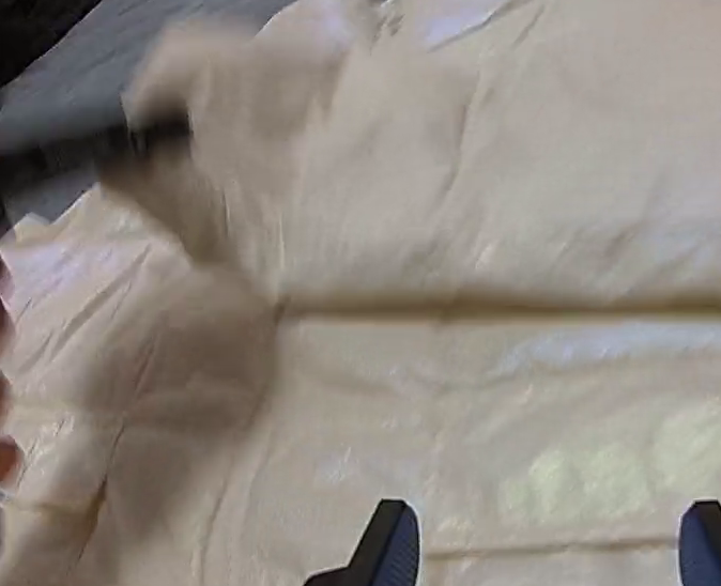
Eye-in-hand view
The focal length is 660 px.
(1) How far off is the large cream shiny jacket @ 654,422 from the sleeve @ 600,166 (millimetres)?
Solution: Approximately 108 millimetres
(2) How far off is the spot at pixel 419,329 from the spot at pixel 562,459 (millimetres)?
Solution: Approximately 89 millimetres
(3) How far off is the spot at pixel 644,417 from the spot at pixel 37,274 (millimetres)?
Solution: Approximately 420 millimetres
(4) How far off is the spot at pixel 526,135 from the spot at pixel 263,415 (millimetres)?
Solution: Approximately 168 millimetres
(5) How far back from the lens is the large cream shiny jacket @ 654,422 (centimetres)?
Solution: Approximately 19.0 centimetres
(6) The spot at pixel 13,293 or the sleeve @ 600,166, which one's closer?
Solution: The sleeve @ 600,166
